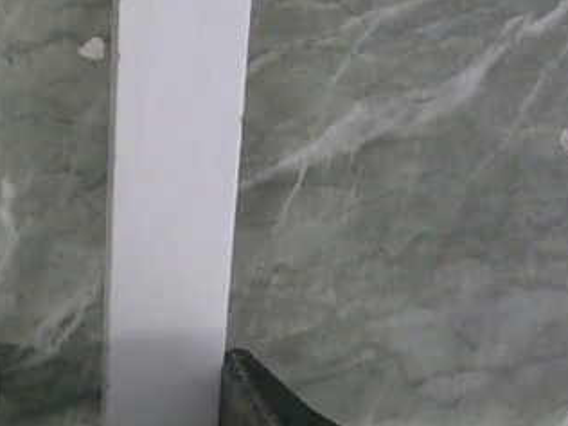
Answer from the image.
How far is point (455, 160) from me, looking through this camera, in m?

0.159

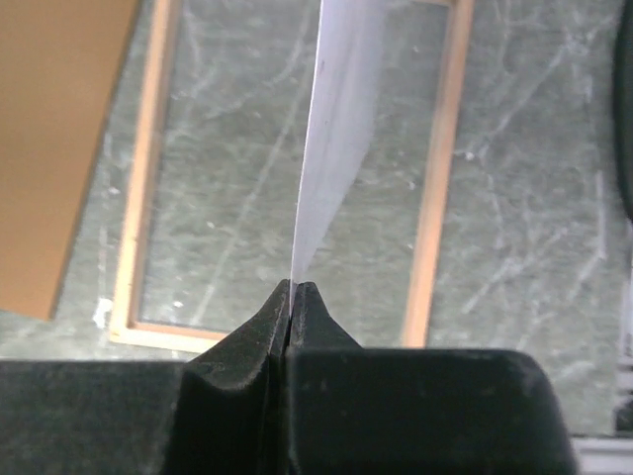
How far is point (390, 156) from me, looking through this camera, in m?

0.482

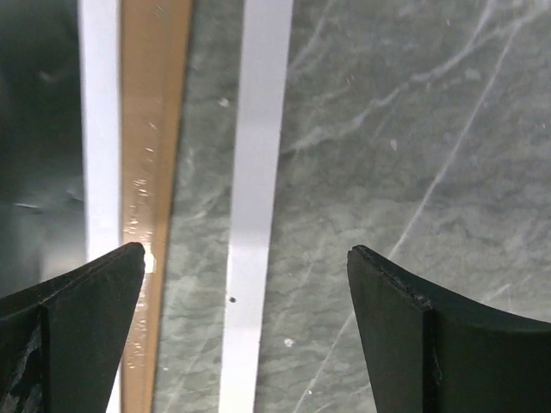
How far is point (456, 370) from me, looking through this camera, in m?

0.069

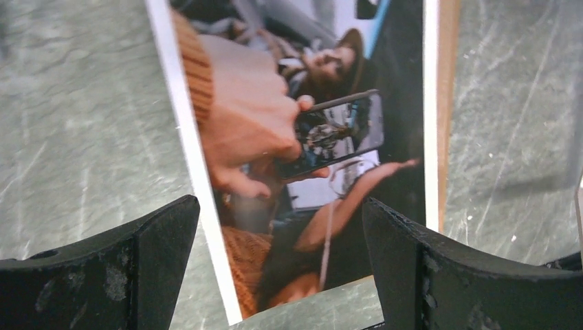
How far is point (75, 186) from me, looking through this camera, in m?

0.287

